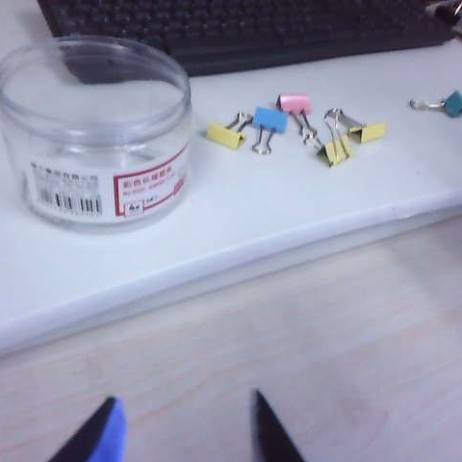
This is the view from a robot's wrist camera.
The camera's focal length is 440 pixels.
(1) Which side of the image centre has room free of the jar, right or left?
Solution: right
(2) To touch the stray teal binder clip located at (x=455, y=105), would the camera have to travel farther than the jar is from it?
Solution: yes
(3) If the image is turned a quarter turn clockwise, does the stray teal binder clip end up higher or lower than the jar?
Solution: lower
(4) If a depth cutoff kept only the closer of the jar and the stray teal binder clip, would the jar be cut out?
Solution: no
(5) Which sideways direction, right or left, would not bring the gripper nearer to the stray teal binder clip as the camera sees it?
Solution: left
